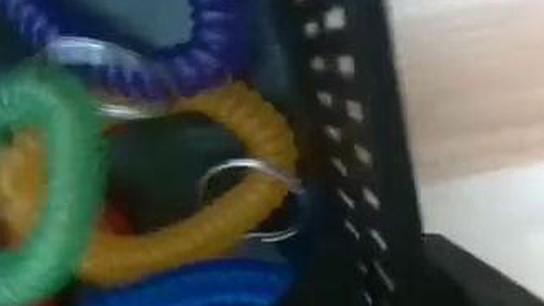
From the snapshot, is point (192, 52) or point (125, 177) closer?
point (192, 52)

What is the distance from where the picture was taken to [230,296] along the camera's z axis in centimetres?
11.1

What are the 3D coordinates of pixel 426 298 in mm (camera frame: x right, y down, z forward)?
(23, 22, 77)

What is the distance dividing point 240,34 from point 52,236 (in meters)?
0.054

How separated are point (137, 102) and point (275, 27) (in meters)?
0.033

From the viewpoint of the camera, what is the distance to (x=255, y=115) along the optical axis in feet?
0.385

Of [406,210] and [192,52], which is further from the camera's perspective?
[192,52]

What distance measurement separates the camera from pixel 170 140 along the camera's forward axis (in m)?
0.128

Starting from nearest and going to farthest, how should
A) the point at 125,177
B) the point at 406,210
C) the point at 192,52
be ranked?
the point at 406,210 < the point at 192,52 < the point at 125,177

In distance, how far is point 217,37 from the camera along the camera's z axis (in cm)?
11.0

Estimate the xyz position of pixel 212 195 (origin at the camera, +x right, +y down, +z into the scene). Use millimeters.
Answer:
(-13, 10, 128)

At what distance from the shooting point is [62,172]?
109 mm

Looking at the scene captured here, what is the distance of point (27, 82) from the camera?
0.110 metres

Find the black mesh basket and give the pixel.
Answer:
(326, 55)

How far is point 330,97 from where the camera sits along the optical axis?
99mm

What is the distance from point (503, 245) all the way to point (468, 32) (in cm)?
5.3

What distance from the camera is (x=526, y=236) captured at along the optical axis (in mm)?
127
